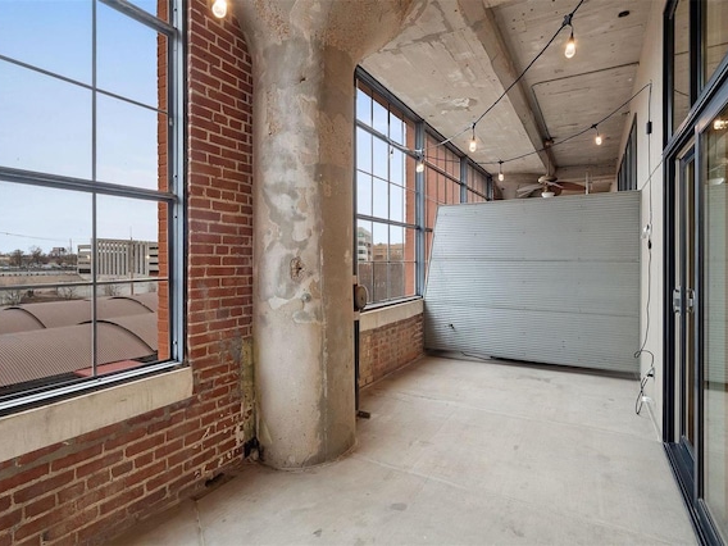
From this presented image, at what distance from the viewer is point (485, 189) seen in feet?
29.0

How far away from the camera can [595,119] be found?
241 inches

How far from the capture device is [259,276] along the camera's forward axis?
8.70ft

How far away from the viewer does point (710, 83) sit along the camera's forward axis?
1736mm

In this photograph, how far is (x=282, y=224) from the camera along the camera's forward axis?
256cm

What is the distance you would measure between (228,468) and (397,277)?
3.33m

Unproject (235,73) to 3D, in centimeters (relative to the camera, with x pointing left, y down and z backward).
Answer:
(84, -131, -258)

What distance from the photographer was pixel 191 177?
2341 mm

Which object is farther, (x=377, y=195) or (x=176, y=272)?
(x=377, y=195)

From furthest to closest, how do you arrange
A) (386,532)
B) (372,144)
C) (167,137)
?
(372,144), (167,137), (386,532)

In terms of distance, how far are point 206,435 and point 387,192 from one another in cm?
356

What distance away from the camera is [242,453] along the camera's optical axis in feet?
8.79

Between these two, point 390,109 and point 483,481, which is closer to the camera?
point 483,481

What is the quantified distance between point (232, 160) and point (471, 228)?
3636 millimetres

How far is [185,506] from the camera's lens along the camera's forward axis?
2.23 metres

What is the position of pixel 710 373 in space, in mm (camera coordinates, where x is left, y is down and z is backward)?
(-1833, 532, -2026)

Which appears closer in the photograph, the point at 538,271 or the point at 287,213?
the point at 287,213

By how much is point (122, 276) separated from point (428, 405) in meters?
2.74

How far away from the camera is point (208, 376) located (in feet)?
8.04

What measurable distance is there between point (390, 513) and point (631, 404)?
283 cm

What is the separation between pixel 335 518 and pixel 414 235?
4328 millimetres

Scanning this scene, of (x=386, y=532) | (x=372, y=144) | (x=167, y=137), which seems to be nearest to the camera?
(x=386, y=532)

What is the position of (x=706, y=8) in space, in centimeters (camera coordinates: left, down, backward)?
(-184, -142, -205)
